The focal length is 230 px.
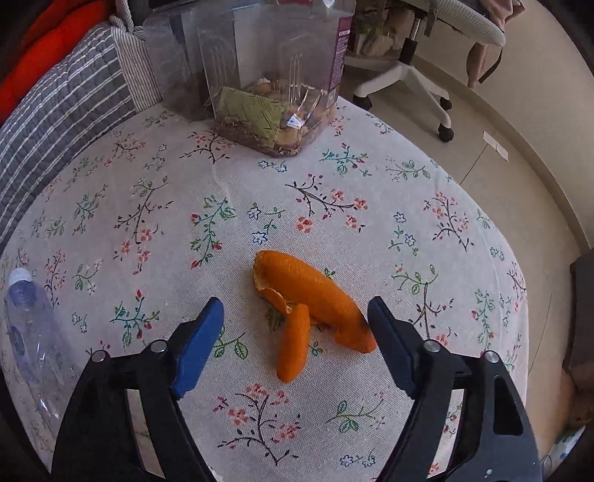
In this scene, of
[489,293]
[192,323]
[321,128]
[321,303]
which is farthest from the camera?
[321,128]

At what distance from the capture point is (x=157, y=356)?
6.3 cm

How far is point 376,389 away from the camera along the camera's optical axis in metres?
0.105

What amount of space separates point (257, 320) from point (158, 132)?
0.672ft

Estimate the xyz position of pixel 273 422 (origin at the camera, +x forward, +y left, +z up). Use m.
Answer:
(0.095, 0.013, -0.098)

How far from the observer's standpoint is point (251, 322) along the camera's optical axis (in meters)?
0.119

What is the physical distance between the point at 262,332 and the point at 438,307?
11.3cm

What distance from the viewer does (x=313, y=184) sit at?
0.528 feet

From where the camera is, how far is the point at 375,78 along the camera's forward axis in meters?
0.586

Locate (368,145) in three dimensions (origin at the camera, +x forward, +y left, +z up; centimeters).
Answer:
(18.4, -6.3, 8.6)

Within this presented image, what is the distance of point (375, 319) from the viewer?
0.331 feet

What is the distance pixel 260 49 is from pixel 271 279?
0.456 ft

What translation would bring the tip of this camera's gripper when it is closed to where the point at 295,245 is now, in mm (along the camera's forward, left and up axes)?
(10, 2, 35)

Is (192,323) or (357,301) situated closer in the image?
(192,323)

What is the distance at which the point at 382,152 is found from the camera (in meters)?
0.181

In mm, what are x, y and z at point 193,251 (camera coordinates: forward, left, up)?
(134, 66, -6)

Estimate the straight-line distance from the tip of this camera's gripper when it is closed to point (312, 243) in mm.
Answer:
38

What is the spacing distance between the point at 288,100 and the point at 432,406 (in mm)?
177

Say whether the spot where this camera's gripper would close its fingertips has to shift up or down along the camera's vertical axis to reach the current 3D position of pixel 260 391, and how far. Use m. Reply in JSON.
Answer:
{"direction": "down", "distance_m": 0.043}

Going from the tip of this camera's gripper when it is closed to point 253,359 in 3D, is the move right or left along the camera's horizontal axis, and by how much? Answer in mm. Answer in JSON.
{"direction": "left", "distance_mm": 25}

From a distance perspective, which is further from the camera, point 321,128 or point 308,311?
point 321,128

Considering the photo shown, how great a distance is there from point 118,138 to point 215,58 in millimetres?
159

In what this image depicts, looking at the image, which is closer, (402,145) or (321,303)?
(321,303)

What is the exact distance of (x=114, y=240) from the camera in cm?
13.2

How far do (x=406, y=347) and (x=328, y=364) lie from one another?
2.12 inches

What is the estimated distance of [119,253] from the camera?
0.128 m

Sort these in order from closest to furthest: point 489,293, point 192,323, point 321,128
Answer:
1. point 192,323
2. point 489,293
3. point 321,128
